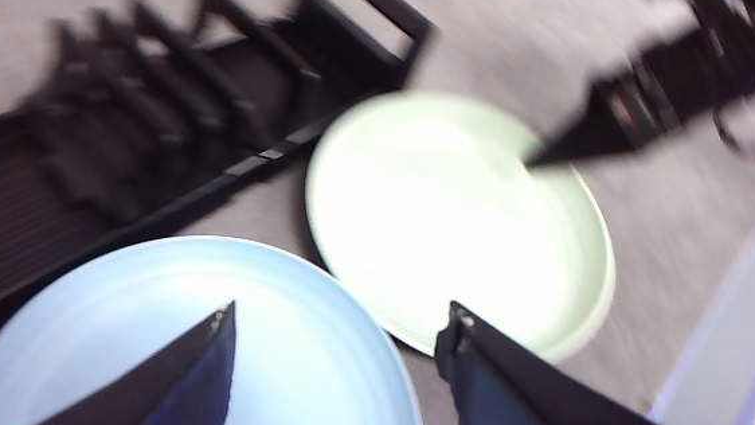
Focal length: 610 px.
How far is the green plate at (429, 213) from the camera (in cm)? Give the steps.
Real size ≈ 20.9 cm
Opposite edges: (345, 114), (578, 348)
Size in the image = √((578 − 345)² + (348 − 114)²) = 330 px
Distance from the camera = focal length × real size ÷ size in the image = 610 × 20.9 ÷ 330 = 38.6 cm
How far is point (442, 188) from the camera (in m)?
0.435
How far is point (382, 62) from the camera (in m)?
0.448
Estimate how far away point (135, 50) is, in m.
0.338
